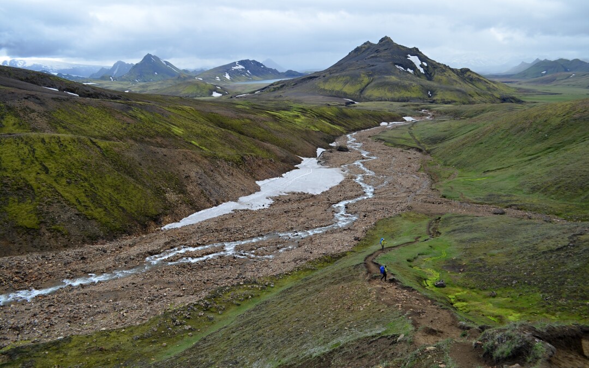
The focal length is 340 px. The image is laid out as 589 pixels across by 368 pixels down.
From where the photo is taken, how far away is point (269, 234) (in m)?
56.1

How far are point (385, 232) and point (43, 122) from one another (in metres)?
70.9

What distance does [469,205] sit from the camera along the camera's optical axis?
64.7 m

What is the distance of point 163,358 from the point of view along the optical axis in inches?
1043

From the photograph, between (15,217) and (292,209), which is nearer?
(15,217)

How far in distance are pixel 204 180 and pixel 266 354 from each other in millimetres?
52465

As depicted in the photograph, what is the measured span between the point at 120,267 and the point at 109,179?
75.1 ft

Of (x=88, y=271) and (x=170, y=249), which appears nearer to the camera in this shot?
(x=88, y=271)

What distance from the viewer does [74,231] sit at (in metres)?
47.8

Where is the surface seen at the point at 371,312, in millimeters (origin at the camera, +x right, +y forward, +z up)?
(5858, 25781, -9729)

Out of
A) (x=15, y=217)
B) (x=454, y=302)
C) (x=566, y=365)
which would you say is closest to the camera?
(x=566, y=365)

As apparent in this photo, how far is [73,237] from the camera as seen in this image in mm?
47031

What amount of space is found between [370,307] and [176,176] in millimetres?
52946

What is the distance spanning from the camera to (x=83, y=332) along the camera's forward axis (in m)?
29.4

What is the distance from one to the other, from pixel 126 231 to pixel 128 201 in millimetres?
6790

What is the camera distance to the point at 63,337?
2839 centimetres

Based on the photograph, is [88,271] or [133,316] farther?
[88,271]

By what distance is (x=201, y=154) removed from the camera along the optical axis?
79.9m

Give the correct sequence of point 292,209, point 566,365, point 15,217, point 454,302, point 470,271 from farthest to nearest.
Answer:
point 292,209
point 15,217
point 470,271
point 454,302
point 566,365

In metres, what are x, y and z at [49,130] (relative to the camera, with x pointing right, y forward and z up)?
(-48.99, 67.88, 10.68)

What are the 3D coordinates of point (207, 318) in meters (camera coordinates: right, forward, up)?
(-8.48, 33.09, -13.07)

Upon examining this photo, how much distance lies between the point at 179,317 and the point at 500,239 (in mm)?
38356

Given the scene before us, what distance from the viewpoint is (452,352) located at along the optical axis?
17828 millimetres
